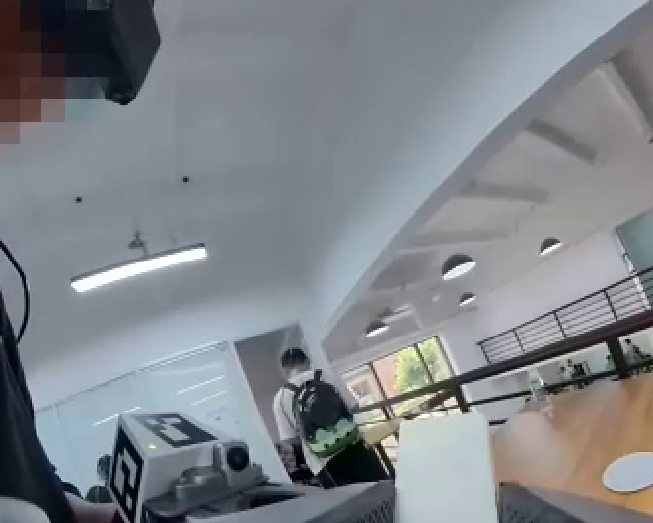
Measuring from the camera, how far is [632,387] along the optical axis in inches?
24.41

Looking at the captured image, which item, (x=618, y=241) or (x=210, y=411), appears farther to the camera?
(x=618, y=241)

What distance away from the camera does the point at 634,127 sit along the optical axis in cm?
325.5

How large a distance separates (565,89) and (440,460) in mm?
1693

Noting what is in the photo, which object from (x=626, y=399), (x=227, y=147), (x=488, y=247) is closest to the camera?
(x=626, y=399)

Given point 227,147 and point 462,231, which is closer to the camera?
point 227,147

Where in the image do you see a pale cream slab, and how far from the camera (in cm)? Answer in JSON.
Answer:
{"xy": [444, 500], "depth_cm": 7.9}

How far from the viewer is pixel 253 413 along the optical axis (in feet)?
10.470

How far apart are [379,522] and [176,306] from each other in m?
3.854

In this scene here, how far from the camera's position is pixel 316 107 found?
2.661m

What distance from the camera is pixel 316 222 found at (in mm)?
3517

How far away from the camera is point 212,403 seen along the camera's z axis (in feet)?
10.276

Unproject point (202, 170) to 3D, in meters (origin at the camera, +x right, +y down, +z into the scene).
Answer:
(-1.176, -0.853, 2.982)

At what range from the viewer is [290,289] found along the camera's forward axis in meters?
3.987

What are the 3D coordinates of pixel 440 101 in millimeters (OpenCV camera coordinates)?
(605, -996, 1692)

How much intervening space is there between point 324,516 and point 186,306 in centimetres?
384.0

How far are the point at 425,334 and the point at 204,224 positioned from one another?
17.025 ft

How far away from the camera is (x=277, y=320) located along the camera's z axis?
147.90 inches
